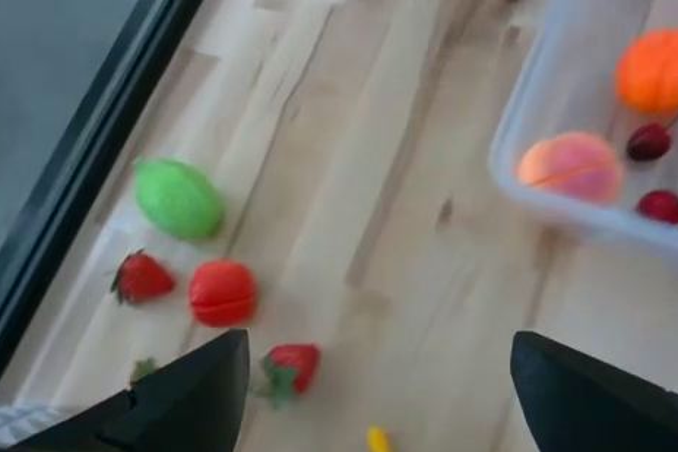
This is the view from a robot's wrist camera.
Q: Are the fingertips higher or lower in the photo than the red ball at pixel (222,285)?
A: In the photo, the fingertips appear lower than the red ball at pixel (222,285).
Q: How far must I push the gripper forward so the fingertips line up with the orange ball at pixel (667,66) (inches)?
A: In the pointing direction, the distance still to close between the jaws and the orange ball at pixel (667,66) is 7.7 in.
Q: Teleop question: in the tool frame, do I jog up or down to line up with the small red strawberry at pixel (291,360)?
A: To aim directly at the small red strawberry at pixel (291,360), the end effector must shift, in its own frame, down.
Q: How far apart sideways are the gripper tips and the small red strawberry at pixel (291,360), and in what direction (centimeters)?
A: The horizontal offset in the image from the tool tip to the small red strawberry at pixel (291,360) is 3.9 cm to the left.
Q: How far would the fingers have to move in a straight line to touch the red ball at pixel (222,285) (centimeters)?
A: The separation between the fingertips and the red ball at pixel (222,285) measures 20.6 cm.
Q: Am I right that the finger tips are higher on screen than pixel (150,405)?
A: Yes.
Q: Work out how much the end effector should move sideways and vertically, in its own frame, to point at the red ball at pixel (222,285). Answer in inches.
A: The sideways and vertical offset from the gripper's axis to the red ball at pixel (222,285) is 3.3 in to the left and 2.2 in down.
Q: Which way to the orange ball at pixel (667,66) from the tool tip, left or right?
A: The orange ball at pixel (667,66) lies to the gripper's right.
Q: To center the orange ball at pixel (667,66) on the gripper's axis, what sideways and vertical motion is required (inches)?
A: To center the orange ball at pixel (667,66) on the tool axis, the gripper moves 7.0 in to the right and 2.8 in up.
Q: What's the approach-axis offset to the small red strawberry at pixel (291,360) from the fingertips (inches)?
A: Projected onto the approach axis, the distance from the fingertips to the small red strawberry at pixel (291,360) comes to 5.9 in.
